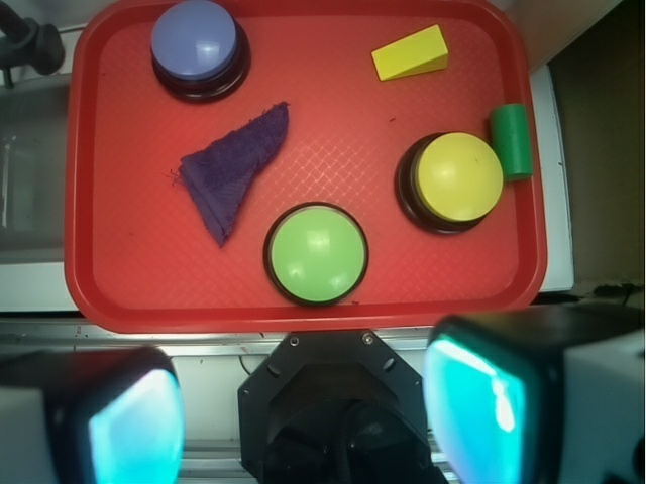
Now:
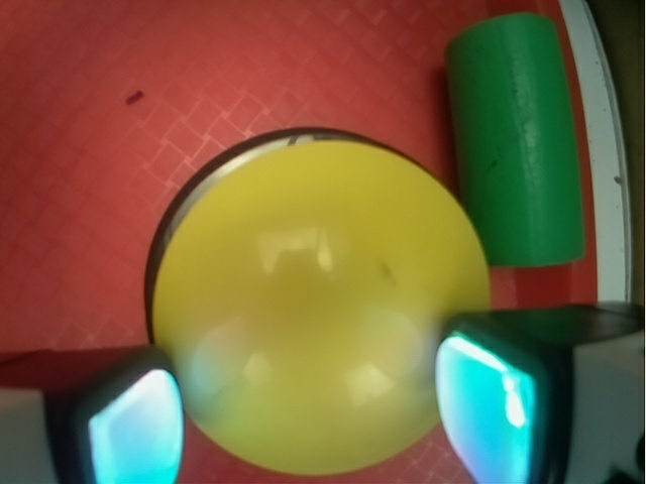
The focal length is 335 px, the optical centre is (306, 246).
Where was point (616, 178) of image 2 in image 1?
[559, 163]
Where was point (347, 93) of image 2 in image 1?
[456, 125]
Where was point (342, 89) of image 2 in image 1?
[455, 124]
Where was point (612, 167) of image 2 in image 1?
[556, 157]
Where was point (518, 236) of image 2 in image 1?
[510, 165]
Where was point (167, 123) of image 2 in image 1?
[400, 129]
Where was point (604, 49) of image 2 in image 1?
[555, 112]
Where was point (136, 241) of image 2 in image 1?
[388, 165]
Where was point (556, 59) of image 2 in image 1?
[523, 117]
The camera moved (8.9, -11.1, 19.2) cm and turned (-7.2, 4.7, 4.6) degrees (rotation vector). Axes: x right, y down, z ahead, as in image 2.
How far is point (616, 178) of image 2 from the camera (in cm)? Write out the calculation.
In image 1: (559, 163)
Lens distortion: too large to triangulate
Depth by eye ≈ 12.0 cm
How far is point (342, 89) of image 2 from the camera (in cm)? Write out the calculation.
In image 1: (455, 124)
Lens distortion: small
Without the rotation = (455, 124) rotated by (7.2, -4.7, -4.6) degrees = (419, 68)
Shift in x = 419 - 342 = 77 px
Pixels from centre = 419 - 306 = 113 px
Depth = (focal length · move right - pixels from centre · move ahead) / shift = (335 · 8.9 - 113 · 19.2) / 77 = (2981.5 - 2169.6) / 77 = 811.9 / 77 = 10.5 cm
